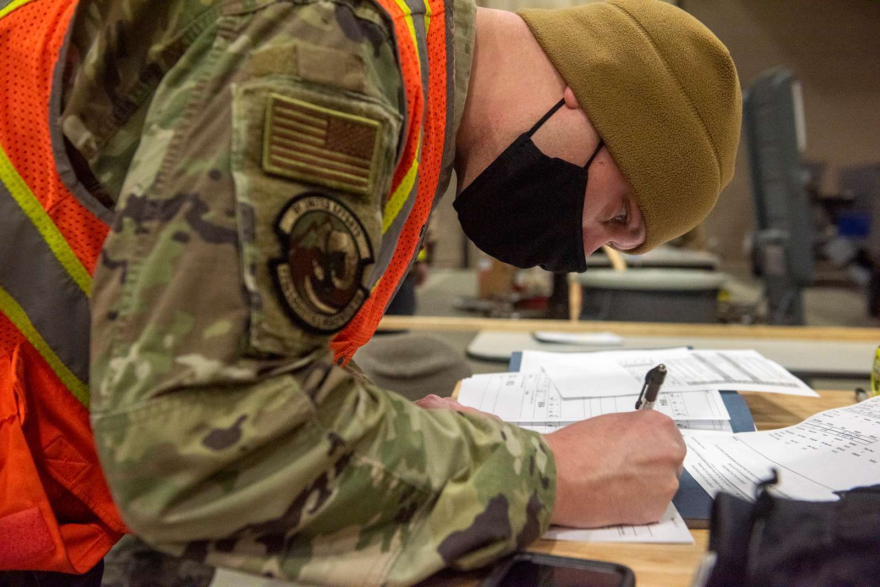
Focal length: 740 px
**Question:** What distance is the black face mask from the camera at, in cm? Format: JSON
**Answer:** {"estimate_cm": 64.5}

